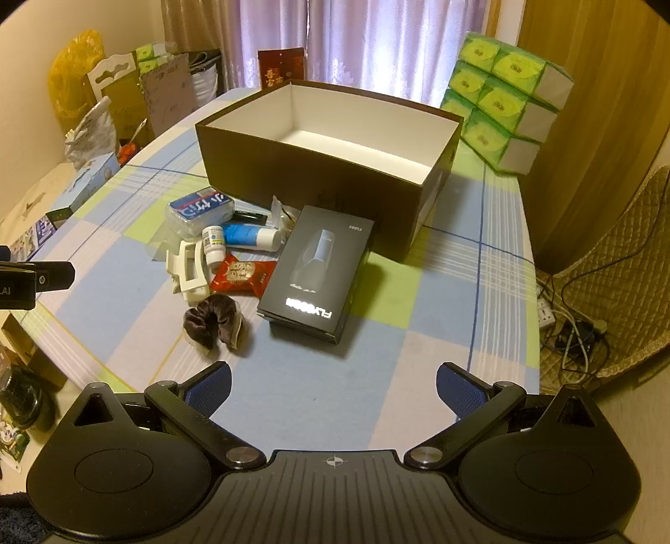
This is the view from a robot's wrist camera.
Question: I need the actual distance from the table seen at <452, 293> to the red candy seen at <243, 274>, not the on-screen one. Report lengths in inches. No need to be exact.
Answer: Best guess: 10 inches.

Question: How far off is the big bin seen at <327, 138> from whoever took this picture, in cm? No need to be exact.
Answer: 57 centimeters from the camera.

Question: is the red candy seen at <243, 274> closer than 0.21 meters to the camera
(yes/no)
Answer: No

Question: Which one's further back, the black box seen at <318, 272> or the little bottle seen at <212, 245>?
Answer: The little bottle, it's more distant.

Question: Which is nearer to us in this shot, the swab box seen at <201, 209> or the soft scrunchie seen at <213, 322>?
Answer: The soft scrunchie, I think.

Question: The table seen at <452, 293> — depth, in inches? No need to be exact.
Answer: Maybe 14 inches.

